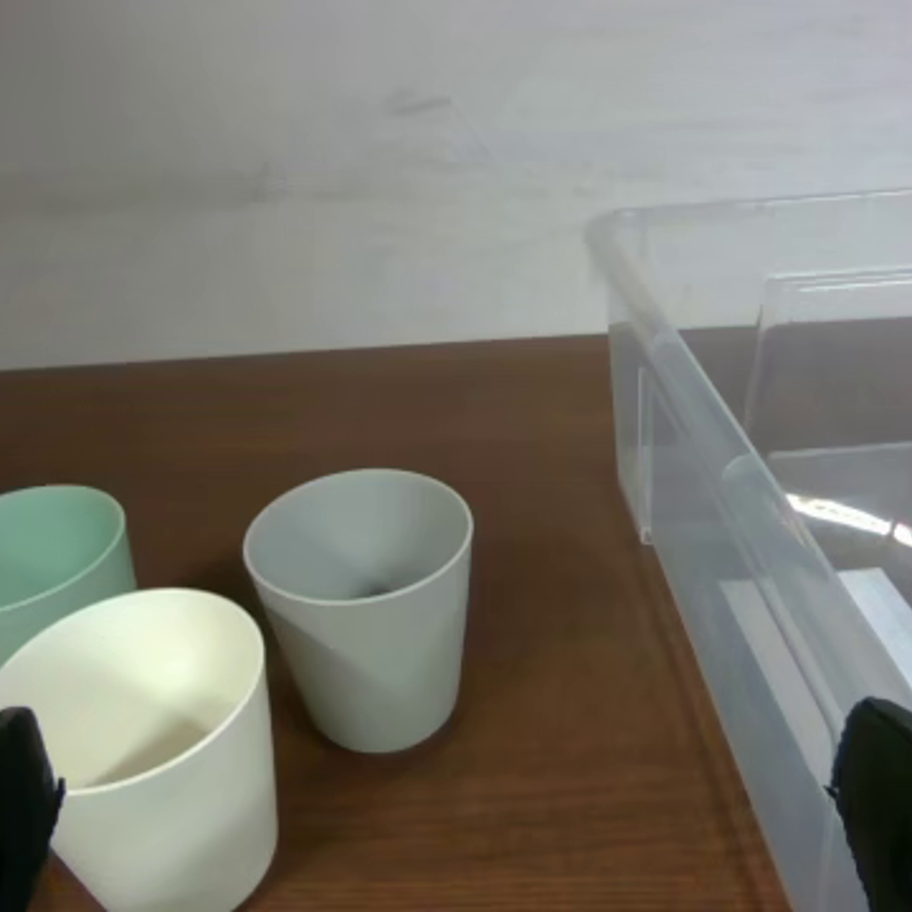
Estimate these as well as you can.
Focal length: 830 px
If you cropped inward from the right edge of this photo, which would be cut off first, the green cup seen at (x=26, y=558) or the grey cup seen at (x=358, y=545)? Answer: the grey cup
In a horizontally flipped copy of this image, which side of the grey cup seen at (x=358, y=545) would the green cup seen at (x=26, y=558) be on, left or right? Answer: right
